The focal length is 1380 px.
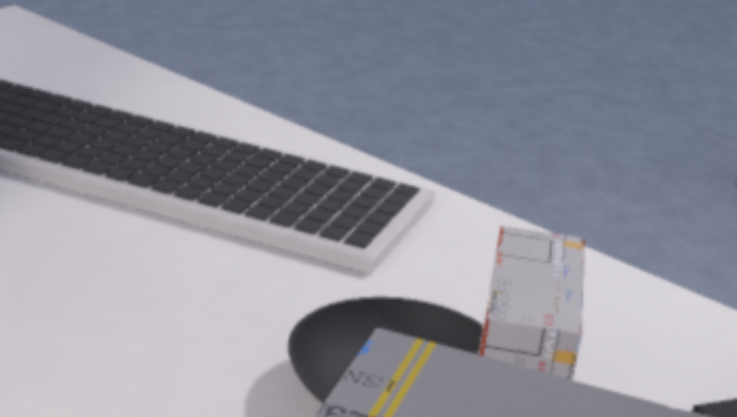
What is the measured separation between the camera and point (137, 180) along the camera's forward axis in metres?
1.003

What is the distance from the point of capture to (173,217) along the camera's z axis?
0.987 m

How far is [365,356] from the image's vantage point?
0.325 m

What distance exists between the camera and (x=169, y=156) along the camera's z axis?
3.429ft

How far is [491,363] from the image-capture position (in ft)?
1.079
